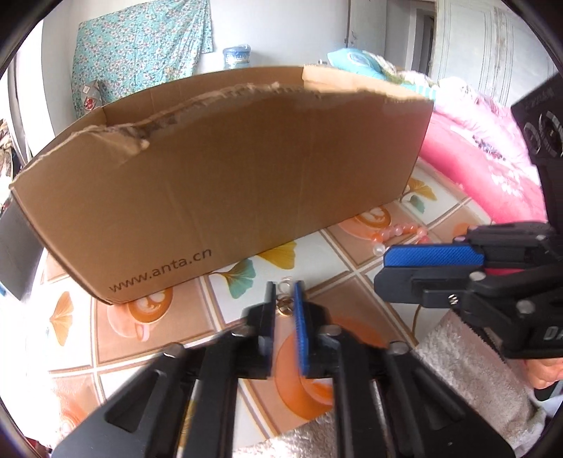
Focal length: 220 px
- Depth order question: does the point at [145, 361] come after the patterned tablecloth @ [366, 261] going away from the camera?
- No.
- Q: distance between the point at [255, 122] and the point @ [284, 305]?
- Approximately 102 mm.
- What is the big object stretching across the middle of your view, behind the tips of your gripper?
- It is a brown cardboard box.
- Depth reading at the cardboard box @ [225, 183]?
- Approximately 101 mm.
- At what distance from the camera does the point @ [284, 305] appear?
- Approximately 127 mm.
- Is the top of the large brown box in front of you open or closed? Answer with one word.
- Open
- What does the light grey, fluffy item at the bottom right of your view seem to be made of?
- Soft, fuzzy fabric
